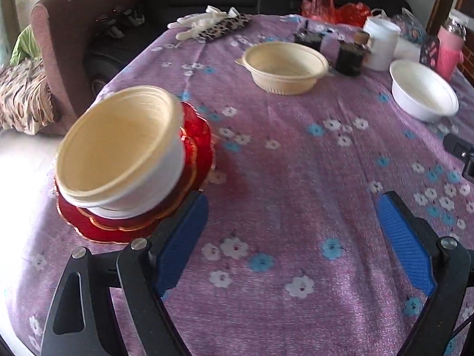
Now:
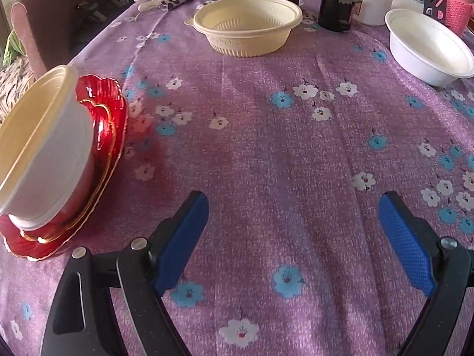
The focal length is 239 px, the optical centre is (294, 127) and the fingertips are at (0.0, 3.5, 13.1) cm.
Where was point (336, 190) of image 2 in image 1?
[358, 191]
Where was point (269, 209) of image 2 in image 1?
[317, 202]
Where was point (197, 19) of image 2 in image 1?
[246, 60]
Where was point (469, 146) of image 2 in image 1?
[450, 166]
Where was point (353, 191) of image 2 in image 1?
[369, 193]
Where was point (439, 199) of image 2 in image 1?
[427, 201]
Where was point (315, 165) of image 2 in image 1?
[343, 175]
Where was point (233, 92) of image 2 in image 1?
[279, 122]
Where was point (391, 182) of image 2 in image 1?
[393, 188]
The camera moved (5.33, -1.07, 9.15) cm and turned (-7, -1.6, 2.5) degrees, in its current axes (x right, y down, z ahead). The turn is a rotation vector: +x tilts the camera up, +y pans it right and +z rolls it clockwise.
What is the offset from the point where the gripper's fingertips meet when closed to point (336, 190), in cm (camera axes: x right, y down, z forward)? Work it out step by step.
In image 1: (358, 191)
Lens distortion: too large to triangulate
Depth: about 18.6 cm
Right of the camera: about 3.5 cm
Down from the camera: about 5.1 cm
From the fingertips = (right, down, depth) - fingertips = (3.5, 5.1, 18.6) - (0.0, 3.5, 13.1) = (3.5, 1.6, 5.5) cm
If I closed now, would that point be between the fingertips? no
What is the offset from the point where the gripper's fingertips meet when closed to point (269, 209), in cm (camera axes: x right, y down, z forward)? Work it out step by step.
In image 1: (317, 202)
Lens distortion: small
Without the rotation = (317, 202) rotated by (7, 1.6, -2.5) degrees = (326, 170)
Disparity in x = 326 - 269 = 57 px
Pixels from centre = 326 - 294 = 32 px
Depth = (focal length * move right - pixels from centre * move ahead) / disparity = (239 * 5.33 - 32 * 9.15) / 57 = (1273.87 - 292.8) / 57 = 981.07 / 57 = 17.2 cm
Right of the camera: about -1.8 cm
Down from the camera: about 6.2 cm
From the fingertips = (right, down, depth) - fingertips = (-1.8, 6.2, 17.2) - (0.0, 3.5, 13.1) = (-1.8, 2.7, 4.1) cm
If I closed now, would that point be between the fingertips? no
